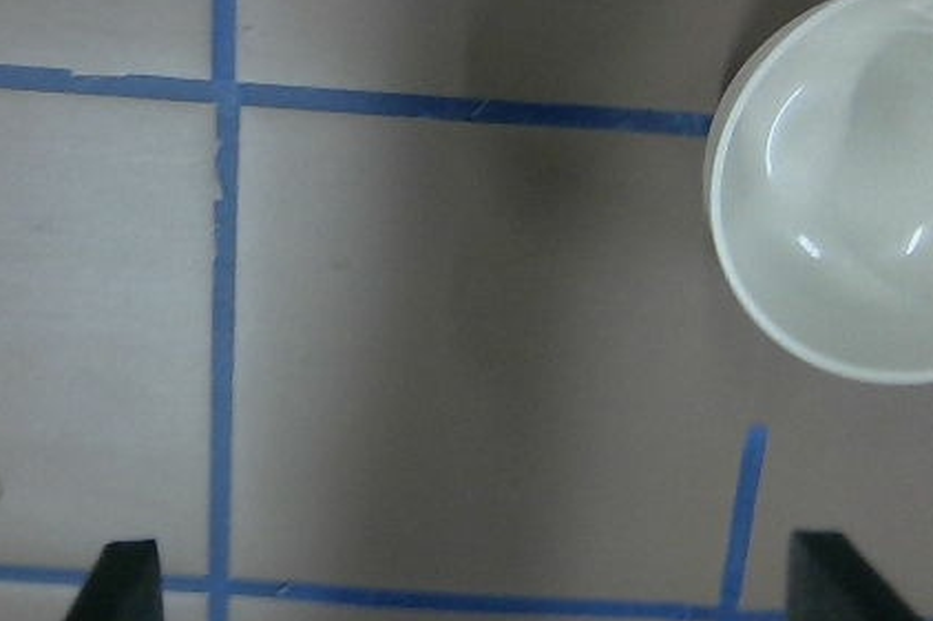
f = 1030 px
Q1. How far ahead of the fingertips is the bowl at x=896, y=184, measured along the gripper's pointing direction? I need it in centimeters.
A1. 27.3 centimetres

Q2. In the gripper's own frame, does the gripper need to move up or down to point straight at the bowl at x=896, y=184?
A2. up

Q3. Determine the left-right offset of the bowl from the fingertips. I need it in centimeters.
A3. 19.7 centimetres to the right

